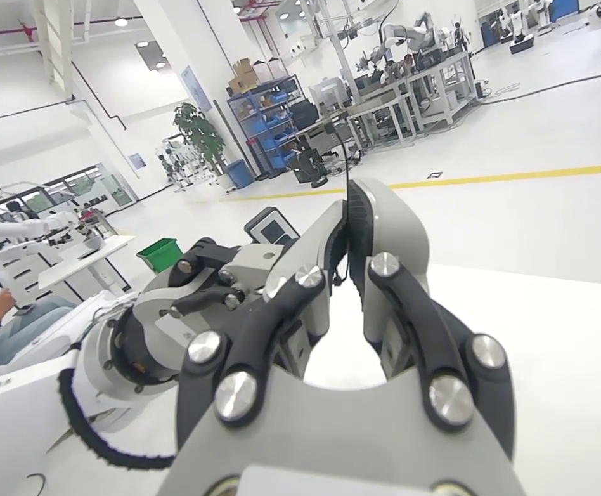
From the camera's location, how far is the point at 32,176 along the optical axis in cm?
593.7

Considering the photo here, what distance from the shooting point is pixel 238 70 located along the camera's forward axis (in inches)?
177.56

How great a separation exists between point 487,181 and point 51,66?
314.90 inches

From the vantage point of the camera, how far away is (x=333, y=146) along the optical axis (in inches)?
157.28

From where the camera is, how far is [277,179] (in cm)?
489.5

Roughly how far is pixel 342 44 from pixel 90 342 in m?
4.899

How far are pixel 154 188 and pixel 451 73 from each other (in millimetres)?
6484

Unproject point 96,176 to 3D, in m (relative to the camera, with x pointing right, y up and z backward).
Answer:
(-4.057, 1.547, -6.323)

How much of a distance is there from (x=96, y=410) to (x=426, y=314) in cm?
24.4

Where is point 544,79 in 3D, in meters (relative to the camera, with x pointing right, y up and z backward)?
(3.180, 2.177, -2.901)

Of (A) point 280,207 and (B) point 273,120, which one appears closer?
(A) point 280,207

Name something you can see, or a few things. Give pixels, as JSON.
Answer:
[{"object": "thin black zip tie", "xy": [346, 158]}]

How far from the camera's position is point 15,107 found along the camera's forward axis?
5.766 meters

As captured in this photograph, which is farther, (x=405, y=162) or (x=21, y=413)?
(x=405, y=162)

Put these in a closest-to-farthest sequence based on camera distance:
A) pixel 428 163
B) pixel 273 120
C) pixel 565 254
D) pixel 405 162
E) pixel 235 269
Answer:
1. pixel 235 269
2. pixel 565 254
3. pixel 428 163
4. pixel 405 162
5. pixel 273 120

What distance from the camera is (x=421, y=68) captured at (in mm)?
3088

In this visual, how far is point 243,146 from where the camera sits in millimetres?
5097

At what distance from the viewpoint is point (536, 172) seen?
1.634 metres
